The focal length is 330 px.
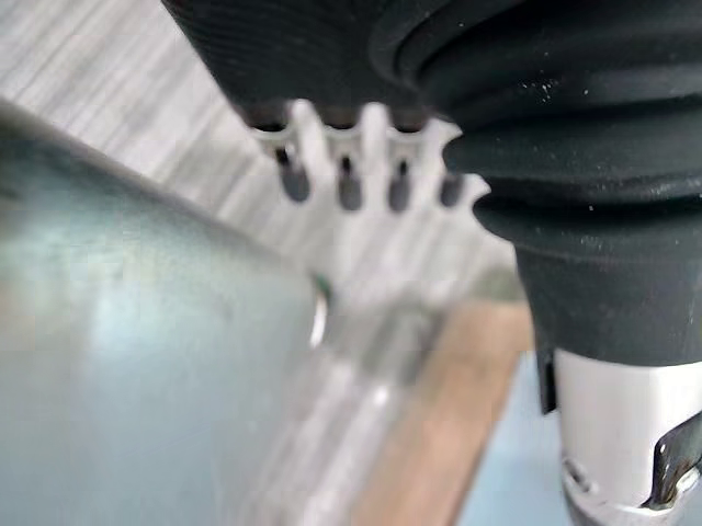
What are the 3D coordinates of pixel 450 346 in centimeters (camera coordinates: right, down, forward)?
(14.3, 12.0, 53.5)

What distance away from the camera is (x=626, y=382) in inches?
2.41

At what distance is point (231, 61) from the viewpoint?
0.079 m

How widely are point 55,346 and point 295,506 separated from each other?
0.491 metres

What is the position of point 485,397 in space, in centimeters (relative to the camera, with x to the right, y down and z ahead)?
(16.0, 16.1, 42.9)

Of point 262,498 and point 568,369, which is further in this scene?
point 262,498

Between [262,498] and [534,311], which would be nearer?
[534,311]

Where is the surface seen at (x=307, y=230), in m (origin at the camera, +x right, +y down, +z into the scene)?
(-0.079, -0.061, 0.489)

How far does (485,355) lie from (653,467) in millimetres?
430

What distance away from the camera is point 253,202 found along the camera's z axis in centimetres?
46.3

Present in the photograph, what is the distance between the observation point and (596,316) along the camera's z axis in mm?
62

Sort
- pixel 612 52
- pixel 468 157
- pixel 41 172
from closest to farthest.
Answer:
pixel 612 52 → pixel 468 157 → pixel 41 172

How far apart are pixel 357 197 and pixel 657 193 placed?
0.443 ft

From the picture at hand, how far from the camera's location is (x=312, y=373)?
1.621 feet

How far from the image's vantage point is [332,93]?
0.091 m

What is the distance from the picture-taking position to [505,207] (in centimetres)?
6.9

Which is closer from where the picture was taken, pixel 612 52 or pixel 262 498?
pixel 612 52

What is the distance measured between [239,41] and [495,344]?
0.470 m

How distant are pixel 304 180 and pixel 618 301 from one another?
138 millimetres

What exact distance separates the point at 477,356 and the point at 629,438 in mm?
438

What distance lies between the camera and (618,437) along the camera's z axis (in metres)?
0.065

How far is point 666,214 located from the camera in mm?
48

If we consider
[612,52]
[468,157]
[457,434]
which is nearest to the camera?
[612,52]
